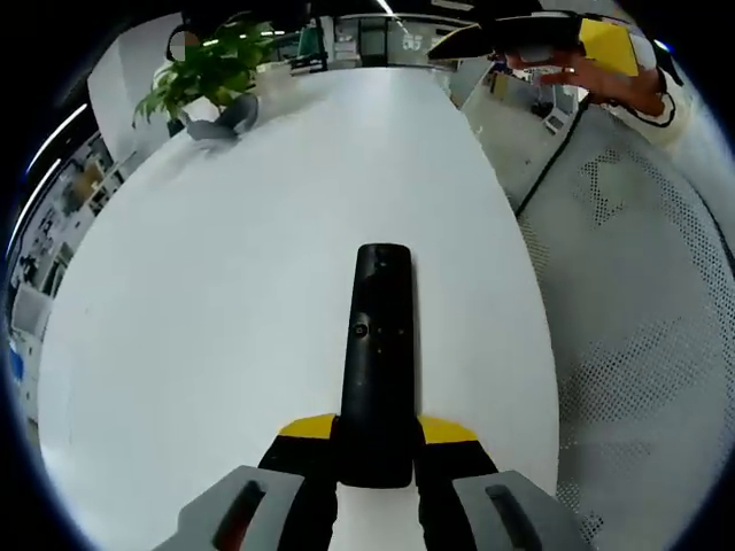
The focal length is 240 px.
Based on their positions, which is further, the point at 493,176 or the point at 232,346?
the point at 493,176

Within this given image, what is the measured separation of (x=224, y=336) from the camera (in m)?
0.15

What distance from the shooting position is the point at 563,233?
171 mm

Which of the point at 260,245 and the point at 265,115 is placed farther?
the point at 265,115

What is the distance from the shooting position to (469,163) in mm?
263

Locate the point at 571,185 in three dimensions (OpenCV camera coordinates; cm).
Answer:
(18.4, -10.5, 16.2)

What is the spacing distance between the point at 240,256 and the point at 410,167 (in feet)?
0.68

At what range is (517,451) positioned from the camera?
11.1 centimetres

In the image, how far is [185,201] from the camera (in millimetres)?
253

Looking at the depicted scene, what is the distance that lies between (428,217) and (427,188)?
4.6 cm

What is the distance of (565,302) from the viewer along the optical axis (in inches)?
6.31

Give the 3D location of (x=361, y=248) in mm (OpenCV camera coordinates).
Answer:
(-12, -29, 153)

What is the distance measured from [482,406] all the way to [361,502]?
0.306 feet

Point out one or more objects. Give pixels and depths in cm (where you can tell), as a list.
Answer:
- white table (207, 321): 15.9 cm
- potted plant (207, 71)

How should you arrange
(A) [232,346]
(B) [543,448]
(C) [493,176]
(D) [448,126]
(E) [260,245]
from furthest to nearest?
(D) [448,126] → (C) [493,176] → (E) [260,245] → (A) [232,346] → (B) [543,448]

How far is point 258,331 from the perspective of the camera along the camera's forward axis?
15.6cm

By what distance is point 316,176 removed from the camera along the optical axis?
0.818ft

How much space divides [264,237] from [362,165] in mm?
141
